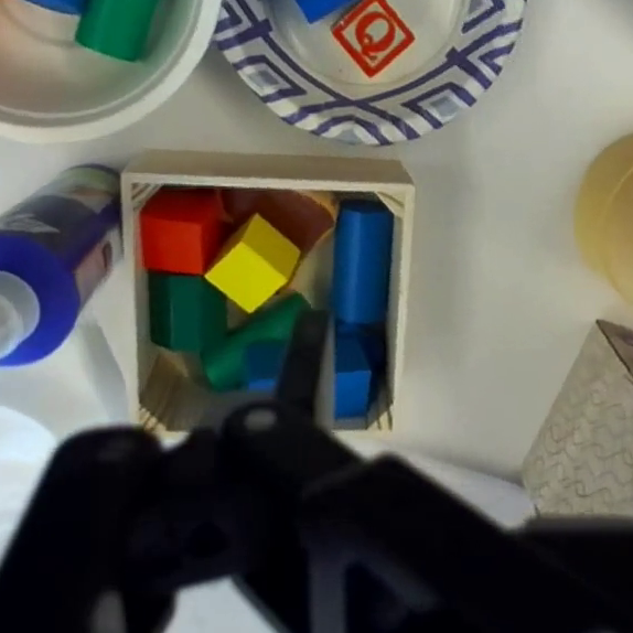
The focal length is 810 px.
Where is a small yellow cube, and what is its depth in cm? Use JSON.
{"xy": [255, 265], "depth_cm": 38.6}
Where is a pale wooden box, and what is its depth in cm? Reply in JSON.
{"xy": [176, 399], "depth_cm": 41.0}
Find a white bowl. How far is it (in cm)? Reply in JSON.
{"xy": [34, 88], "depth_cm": 37.5}
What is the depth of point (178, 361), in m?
0.43
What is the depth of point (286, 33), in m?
0.41
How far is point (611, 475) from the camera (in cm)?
40.0
